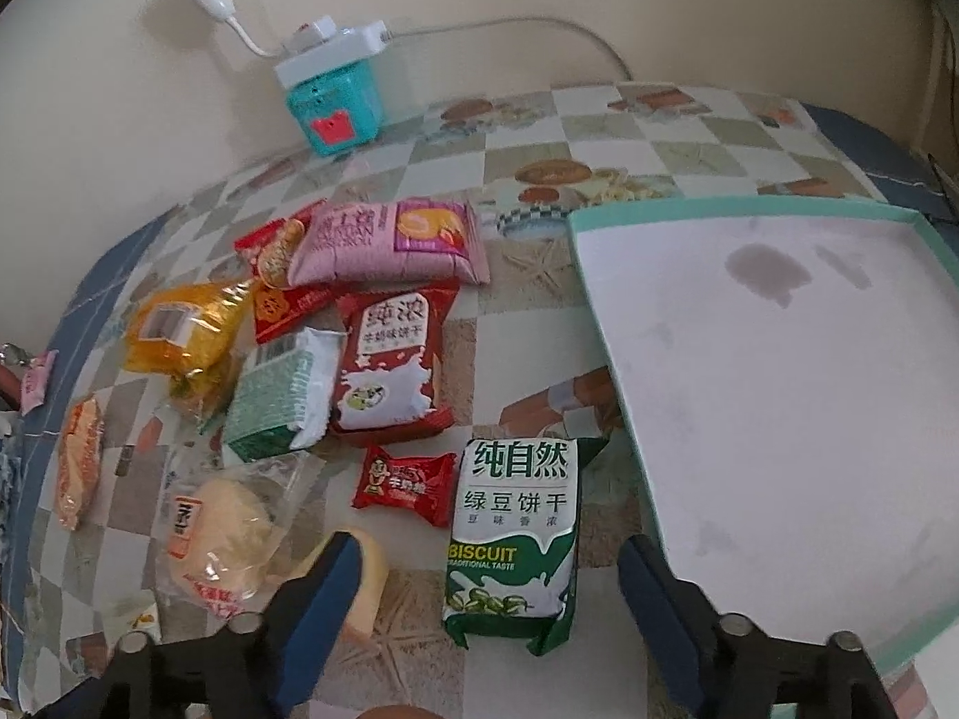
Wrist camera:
Query: farther from camera: the green biscuit pack or the small red candy packet?
Result: small red candy packet
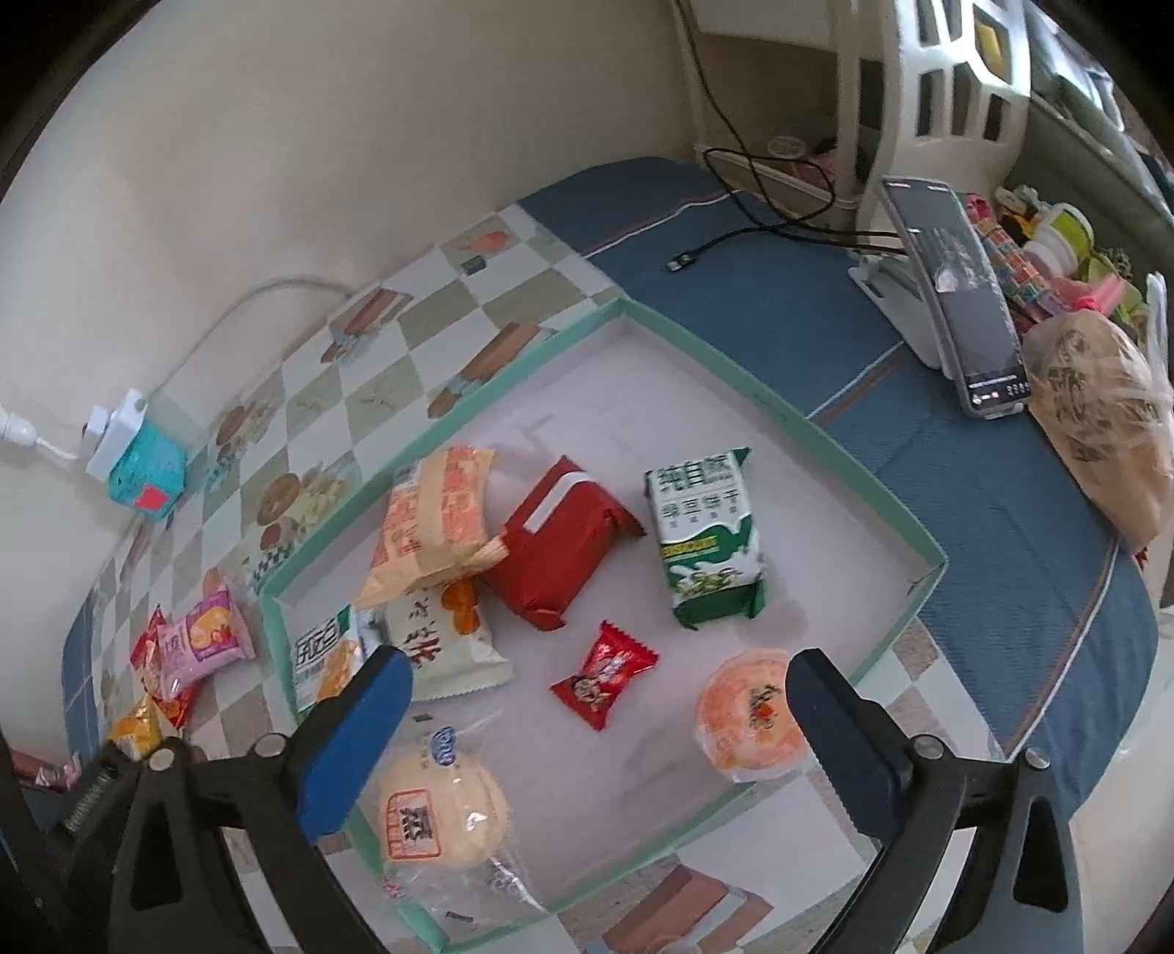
Query: farther from camera: the orange round cake or the green-rimmed tray?
Result: green-rimmed tray
